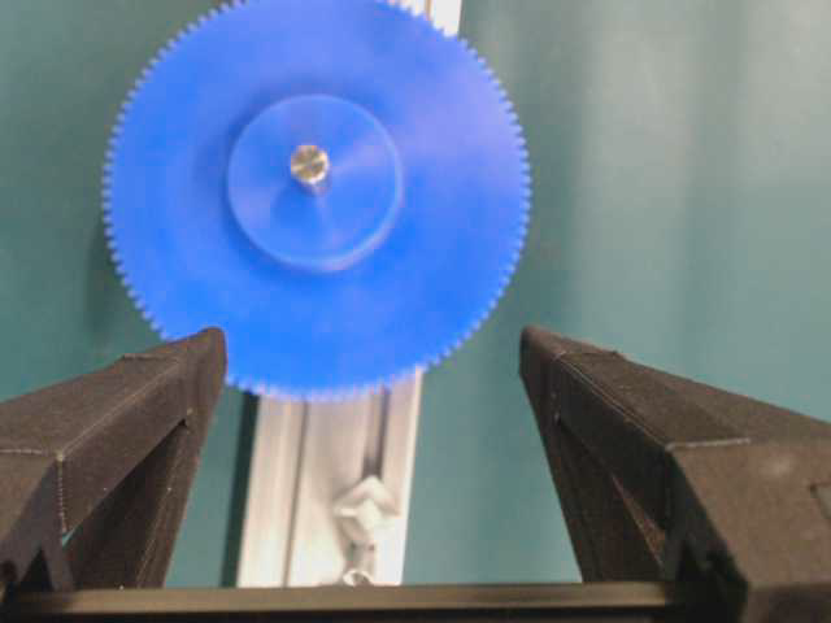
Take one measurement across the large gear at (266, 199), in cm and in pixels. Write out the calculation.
Real span: about 14.8 cm
Edge pixels: (105, 199), (529, 199)
Span in the image = 529 - 105 = 424 px
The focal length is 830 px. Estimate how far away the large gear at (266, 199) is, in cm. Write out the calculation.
Depth = focal length * real span / span in the image = 830 * 14.8 / 424 = 29.0 cm
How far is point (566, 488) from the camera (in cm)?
13.8
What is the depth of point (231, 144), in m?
0.288
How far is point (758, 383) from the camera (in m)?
0.339
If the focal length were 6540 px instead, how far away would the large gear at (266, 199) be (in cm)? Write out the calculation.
Depth = focal length * real span / span in the image = 6540 * 14.8 / 424 = 228.3 cm
